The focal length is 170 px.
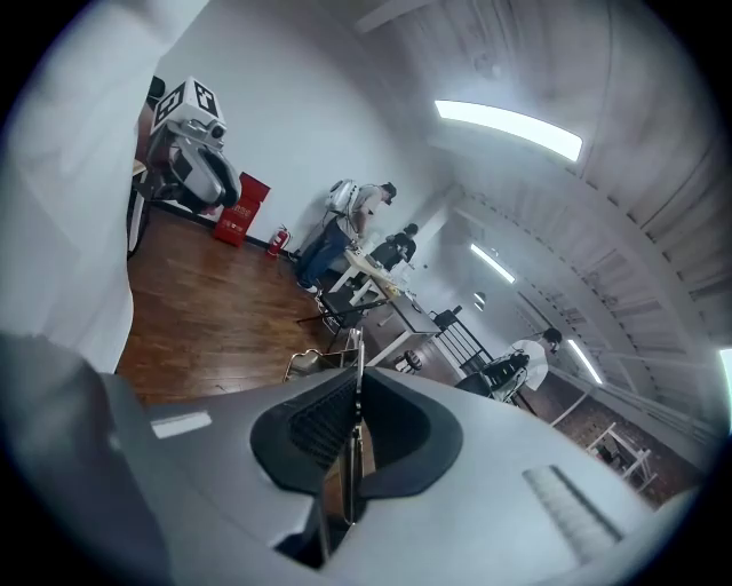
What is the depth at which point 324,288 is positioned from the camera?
2.180 metres

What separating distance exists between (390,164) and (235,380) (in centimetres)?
244.8

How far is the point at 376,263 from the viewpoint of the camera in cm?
200.4

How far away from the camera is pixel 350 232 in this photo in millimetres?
1662

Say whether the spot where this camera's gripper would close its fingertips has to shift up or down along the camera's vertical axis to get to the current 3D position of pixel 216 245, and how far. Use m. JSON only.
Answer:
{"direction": "up", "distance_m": 0.475}

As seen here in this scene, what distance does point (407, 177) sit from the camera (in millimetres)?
2002

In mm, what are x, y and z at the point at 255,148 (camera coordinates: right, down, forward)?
(-986, -1270, 1086)

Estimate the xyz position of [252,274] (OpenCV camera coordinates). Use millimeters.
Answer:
(-1021, -161, 1352)

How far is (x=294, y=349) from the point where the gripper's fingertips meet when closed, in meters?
1.189

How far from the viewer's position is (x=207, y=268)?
3.326 ft

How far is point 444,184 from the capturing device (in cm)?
233.5

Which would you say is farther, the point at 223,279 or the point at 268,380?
the point at 223,279

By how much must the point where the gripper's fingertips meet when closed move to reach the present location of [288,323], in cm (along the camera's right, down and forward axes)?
(-61.2, 19.2, 116.4)

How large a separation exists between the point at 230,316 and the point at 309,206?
1380mm

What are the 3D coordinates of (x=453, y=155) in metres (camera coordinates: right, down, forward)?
(1.114, -1.779, 1.739)

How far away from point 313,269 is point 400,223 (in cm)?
155.8

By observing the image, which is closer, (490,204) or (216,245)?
(216,245)

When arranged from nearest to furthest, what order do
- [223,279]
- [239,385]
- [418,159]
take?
[239,385], [223,279], [418,159]

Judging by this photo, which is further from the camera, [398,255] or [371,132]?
[398,255]

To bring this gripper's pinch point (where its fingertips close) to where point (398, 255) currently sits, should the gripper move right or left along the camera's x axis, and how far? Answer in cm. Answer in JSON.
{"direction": "right", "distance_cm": 43.2}

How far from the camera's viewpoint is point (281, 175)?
1.373 metres

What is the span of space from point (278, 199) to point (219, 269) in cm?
91.0

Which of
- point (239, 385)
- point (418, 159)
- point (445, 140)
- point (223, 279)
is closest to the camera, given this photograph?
point (239, 385)

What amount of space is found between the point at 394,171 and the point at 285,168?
1265 mm

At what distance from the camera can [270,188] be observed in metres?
1.353

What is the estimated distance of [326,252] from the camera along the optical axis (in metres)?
1.677

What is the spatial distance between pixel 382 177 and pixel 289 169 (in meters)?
1.075
